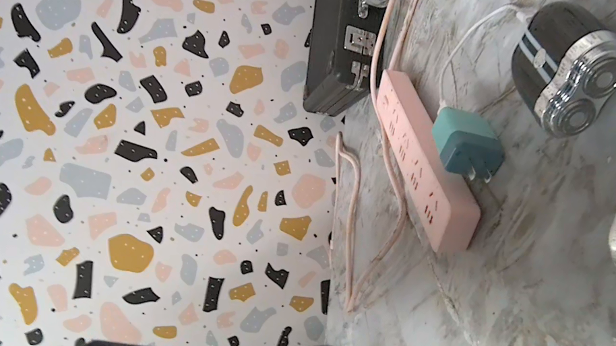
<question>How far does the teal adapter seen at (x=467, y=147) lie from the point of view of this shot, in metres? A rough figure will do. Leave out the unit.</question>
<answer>0.32</answer>
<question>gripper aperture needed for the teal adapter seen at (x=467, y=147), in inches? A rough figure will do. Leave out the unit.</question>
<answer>2</answer>
